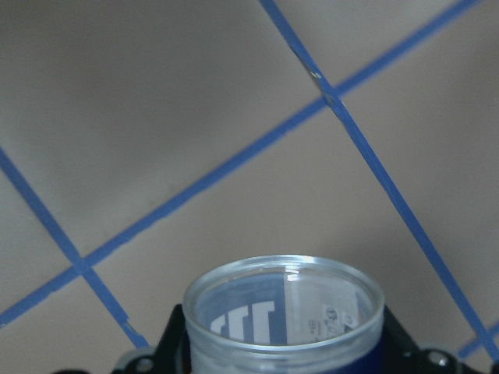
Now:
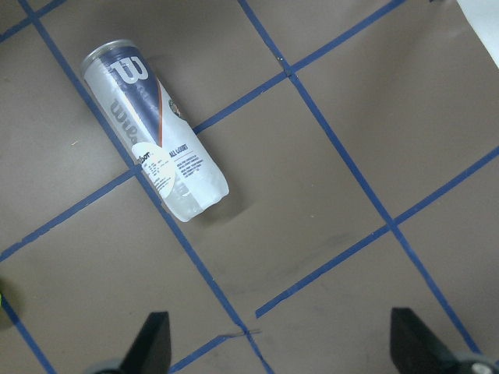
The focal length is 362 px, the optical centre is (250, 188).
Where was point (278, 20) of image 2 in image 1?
[313, 12]
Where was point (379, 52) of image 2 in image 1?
[470, 66]
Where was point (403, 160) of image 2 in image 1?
out of view
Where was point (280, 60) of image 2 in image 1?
[316, 78]
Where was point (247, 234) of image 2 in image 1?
hidden
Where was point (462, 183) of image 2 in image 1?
out of view
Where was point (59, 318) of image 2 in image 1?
out of view
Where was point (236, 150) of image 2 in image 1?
[248, 227]
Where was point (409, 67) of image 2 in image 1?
out of view
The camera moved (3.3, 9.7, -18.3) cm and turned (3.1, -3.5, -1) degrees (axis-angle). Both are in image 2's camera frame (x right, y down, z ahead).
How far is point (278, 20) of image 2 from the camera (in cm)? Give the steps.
Same point in image 1: (313, 12)
Lens distortion: small
With the camera's turn undone = (313, 12) rotated by (-3.1, 3.5, 1) degrees = (337, 35)
Parallax in x = 337 - 278 = 59 px
Pixels from centre = 337 - 250 = 87 px
Depth = (focal length * move right - pixels from centre * move ahead) / parallax = (362 * 3.3 - 87 * (-18.3)) / 59 = (1194.6 - (-1592.1)) / 59 = 2786.7 / 59 = 47.2 cm
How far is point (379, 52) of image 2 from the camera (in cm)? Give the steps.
Same point in image 1: (470, 66)
Lens distortion: small
With the camera's turn undone = (470, 66) rotated by (-3.1, 3.5, 1) degrees = (499, 87)
Parallax in x = 499 - 379 = 120 px
Pixels from centre = 499 - 250 = 249 px
Depth = (focal length * move right - pixels from centre * move ahead) / parallax = (362 * 3.3 - 249 * (-18.3)) / 120 = (1194.6 - (-4556.7)) / 120 = 5751.3 / 120 = 47.9 cm
